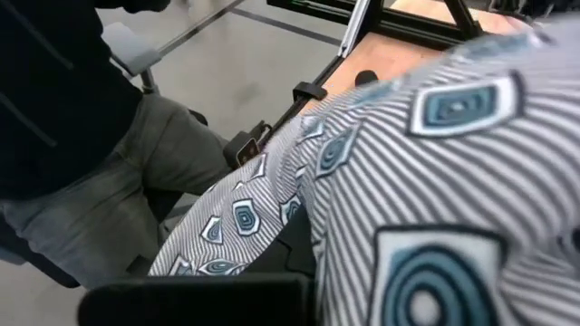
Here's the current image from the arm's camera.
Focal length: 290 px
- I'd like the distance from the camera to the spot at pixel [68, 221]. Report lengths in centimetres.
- It's 53.2 centimetres away.
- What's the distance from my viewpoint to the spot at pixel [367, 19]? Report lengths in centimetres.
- The depth is 63.5 centimetres.
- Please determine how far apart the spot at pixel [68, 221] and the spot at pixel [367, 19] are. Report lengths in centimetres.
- Around 71.7 centimetres.
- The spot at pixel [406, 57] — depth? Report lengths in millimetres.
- Approximately 602 millimetres.
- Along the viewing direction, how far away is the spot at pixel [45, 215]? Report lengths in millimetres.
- Somewhere near 525 millimetres.
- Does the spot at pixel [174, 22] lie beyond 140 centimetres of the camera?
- yes
